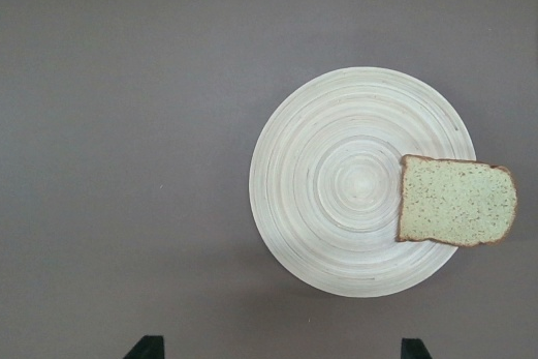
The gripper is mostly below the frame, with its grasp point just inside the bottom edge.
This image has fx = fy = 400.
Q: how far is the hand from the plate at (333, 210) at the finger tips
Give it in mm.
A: around 388 millimetres
